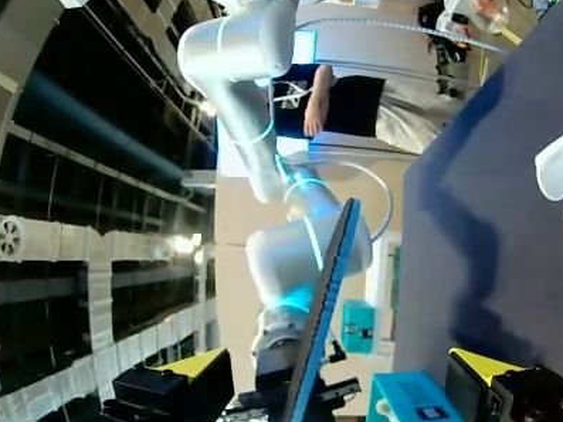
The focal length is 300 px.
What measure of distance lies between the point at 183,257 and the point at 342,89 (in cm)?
579.5

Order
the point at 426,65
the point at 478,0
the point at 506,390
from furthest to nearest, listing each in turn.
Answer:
the point at 426,65, the point at 478,0, the point at 506,390

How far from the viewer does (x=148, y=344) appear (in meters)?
5.00

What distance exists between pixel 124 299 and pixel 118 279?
397mm

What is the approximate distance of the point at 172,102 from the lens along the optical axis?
17.499ft

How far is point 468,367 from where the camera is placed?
2.86 inches

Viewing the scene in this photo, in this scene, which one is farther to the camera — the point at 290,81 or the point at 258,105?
the point at 290,81

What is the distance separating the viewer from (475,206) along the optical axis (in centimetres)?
48.8

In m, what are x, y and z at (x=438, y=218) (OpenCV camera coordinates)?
(0.390, 0.014, 0.675)

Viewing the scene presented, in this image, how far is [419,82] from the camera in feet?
7.28

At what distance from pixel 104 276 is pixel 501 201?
5.09 metres

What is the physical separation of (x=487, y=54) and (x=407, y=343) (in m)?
2.04

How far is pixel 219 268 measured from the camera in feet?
7.85

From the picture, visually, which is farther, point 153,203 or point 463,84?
point 153,203

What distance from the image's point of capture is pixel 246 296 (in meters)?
2.36

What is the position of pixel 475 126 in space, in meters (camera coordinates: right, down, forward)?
(0.382, -0.184, 0.498)

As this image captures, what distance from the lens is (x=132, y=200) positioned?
4850 millimetres

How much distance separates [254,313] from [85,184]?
335.1 cm

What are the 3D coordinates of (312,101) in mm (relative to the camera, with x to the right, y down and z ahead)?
(142, -568, 1471)

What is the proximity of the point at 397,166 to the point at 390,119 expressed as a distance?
765mm

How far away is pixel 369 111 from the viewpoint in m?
1.50

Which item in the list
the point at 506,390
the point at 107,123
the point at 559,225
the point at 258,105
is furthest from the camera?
the point at 107,123

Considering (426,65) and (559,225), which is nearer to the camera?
(559,225)
